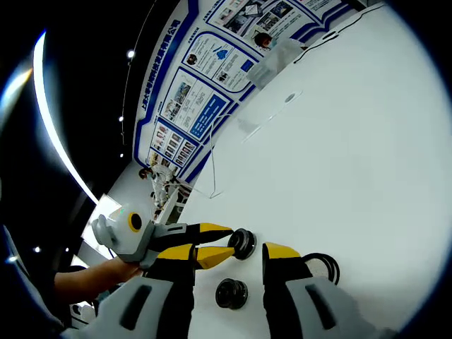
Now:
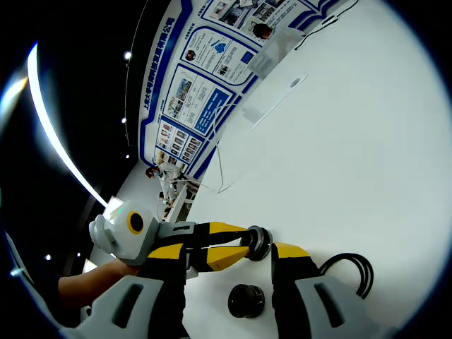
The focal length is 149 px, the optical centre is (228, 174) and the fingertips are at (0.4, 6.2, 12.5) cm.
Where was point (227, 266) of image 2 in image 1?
[215, 264]
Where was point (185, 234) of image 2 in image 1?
[178, 233]
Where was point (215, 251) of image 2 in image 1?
[204, 250]
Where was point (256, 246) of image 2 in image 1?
[242, 247]
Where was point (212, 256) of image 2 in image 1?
[202, 254]
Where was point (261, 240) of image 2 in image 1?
[246, 241]
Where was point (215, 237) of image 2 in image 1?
[205, 236]
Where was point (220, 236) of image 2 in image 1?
[209, 235]
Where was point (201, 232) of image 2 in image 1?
[192, 232]
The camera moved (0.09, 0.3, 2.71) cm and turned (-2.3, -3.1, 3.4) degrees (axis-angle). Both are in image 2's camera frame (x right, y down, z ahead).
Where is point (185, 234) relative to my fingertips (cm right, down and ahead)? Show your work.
Match in image 1: (178, 233)
Lens distortion: small
Corrected for the turn = (178, 233) rotated by (2.3, 3.1, -3.4) degrees = (191, 228)
Disparity in x = 191 − 185 = 6 px, too small to triangulate
Depth ≈ 17.6 cm
Right of the camera ≈ -5.6 cm
Down from the camera ≈ 7.6 cm
Offset = (right, down, depth) − fingertips = (-5.6, 7.6, 17.6) − (0.4, 6.2, 12.5) = (-6.0, 1.4, 5.1) cm
Between the fingers? no
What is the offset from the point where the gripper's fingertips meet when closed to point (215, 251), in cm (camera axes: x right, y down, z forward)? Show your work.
Match in image 1: (204, 250)
Lens distortion: too large to triangulate
Depth ≈ 14.9 cm
Right of the camera ≈ -1.5 cm
Down from the camera ≈ 8.4 cm
Offset = (right, down, depth) − fingertips = (-1.5, 8.4, 14.9) − (0.4, 6.2, 12.5) = (-1.9, 2.2, 2.4) cm
Between the fingers? no
